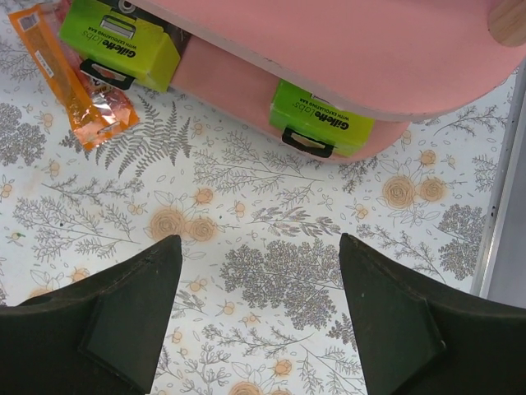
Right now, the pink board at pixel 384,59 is 13.8 centimeters from the gripper tips.
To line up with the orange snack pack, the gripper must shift left.
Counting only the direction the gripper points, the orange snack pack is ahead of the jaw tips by 23.9 centimeters.
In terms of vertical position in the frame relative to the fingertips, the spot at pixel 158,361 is further down.
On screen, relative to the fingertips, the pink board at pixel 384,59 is higher.
